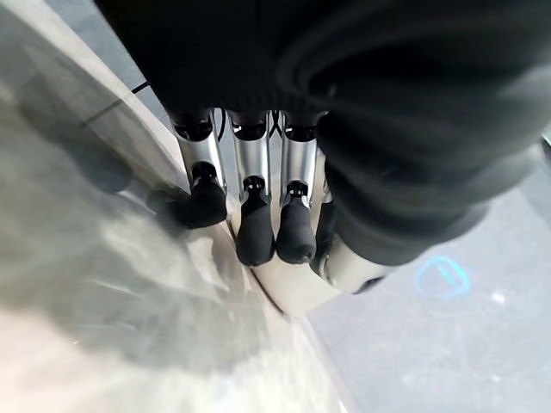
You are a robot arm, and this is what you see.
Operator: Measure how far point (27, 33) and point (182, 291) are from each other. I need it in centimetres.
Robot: approximately 9.6 centimetres
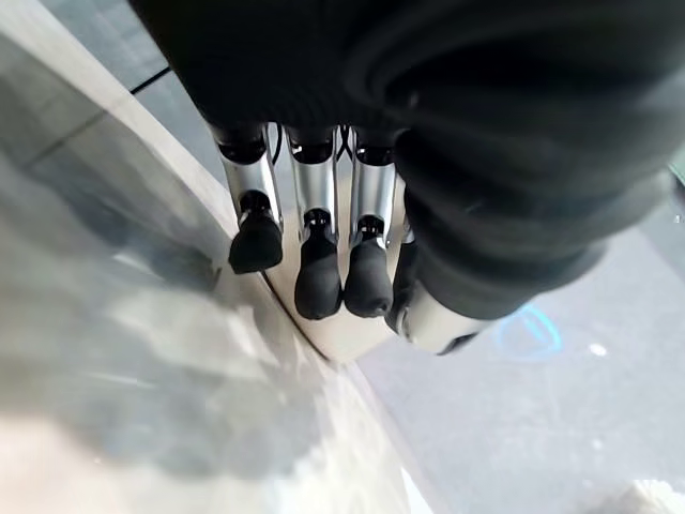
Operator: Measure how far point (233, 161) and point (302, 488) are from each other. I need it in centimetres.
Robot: approximately 10.4 centimetres
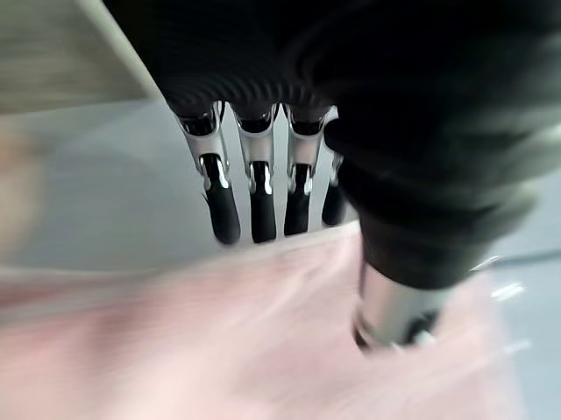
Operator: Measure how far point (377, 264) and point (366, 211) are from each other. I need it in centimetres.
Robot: approximately 1.9 centimetres
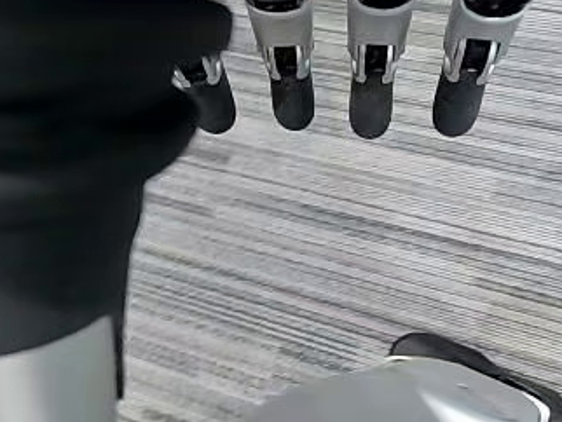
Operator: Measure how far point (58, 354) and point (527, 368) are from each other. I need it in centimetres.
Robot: approximately 55.0 centimetres
